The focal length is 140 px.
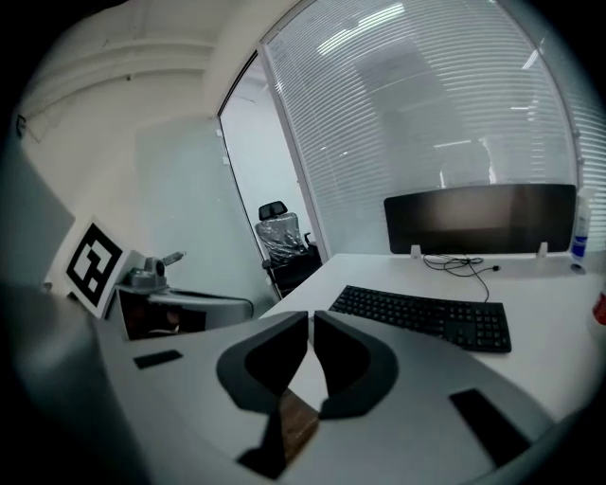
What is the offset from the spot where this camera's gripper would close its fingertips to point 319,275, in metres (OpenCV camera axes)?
(0.065, 0.090, 0.513)

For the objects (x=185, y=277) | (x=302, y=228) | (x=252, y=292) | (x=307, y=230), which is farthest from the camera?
(x=307, y=230)

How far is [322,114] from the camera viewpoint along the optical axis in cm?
54.7

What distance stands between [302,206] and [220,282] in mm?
1641

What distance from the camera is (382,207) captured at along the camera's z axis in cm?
55.2

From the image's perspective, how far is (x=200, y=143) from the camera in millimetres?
1076

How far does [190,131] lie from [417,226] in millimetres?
1984

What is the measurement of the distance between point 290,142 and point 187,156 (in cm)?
112.7

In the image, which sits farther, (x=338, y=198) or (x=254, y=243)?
(x=254, y=243)

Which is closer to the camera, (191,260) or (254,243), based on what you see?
(191,260)

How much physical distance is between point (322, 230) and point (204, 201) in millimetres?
1179

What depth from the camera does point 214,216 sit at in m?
1.252

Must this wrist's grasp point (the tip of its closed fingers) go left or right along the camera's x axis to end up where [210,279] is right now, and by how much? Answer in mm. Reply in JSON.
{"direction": "left", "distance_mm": 936}

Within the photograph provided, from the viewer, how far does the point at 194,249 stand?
1.133 metres

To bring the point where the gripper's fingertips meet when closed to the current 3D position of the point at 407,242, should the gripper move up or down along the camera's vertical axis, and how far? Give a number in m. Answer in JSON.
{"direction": "up", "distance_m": 0.052}

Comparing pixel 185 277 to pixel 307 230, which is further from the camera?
pixel 307 230

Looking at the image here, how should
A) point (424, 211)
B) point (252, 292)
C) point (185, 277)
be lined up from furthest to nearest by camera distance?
point (252, 292)
point (185, 277)
point (424, 211)

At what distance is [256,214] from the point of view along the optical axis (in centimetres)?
170.7

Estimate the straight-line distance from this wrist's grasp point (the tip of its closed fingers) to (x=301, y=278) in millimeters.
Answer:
1285

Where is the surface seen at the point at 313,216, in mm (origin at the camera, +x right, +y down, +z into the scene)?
(43, -152, 809)

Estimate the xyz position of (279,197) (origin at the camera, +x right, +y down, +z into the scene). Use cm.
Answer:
(-38.7, -66.2, 200.7)

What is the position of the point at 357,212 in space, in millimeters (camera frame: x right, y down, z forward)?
(240, -142, 641)

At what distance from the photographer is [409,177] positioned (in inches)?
17.18

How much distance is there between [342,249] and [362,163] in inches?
17.61

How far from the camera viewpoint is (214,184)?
1.229 meters

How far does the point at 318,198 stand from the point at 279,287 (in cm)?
97.3

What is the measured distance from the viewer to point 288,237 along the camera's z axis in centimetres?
165.4
